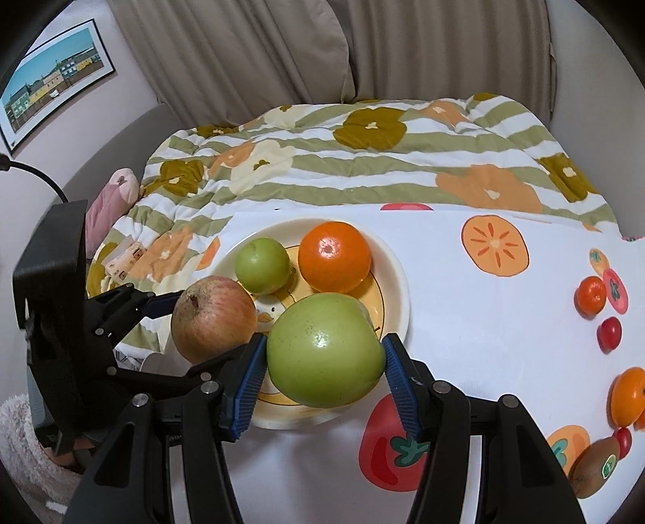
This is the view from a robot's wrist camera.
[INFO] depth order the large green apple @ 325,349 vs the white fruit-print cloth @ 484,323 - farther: The white fruit-print cloth
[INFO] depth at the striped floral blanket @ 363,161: 65cm
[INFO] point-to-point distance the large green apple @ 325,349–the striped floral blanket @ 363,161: 67cm
